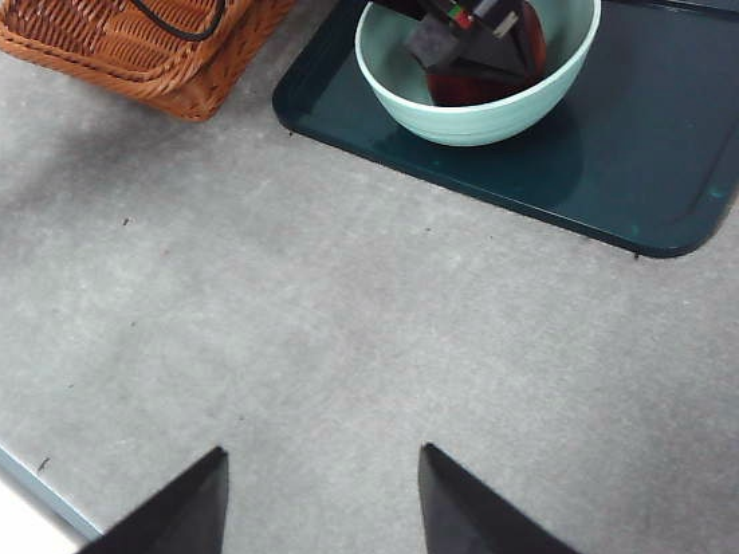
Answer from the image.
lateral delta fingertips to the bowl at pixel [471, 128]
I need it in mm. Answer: 74 millimetres right
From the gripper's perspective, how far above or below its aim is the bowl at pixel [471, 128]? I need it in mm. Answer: 52 millimetres up
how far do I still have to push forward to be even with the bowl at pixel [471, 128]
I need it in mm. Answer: 209 millimetres
